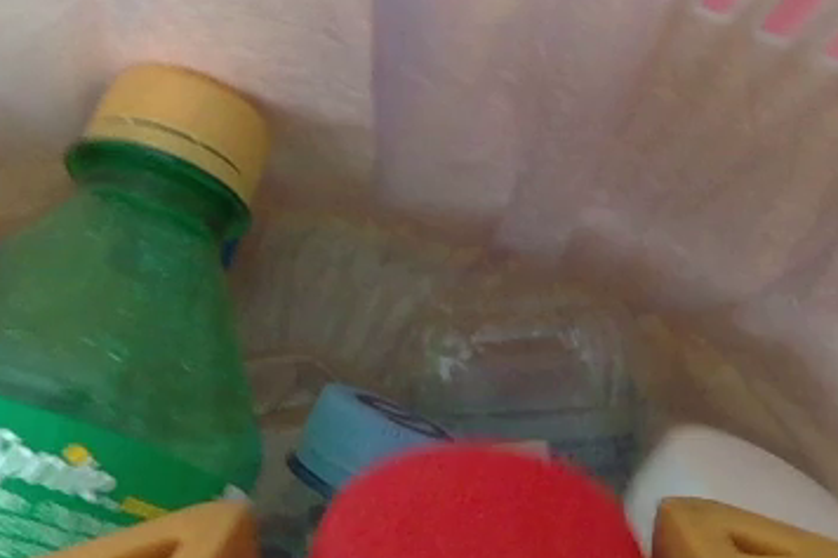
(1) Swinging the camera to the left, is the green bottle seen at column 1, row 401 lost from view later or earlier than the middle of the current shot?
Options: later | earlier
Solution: later
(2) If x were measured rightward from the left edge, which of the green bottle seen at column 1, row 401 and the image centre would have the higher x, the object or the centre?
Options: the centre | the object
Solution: the centre
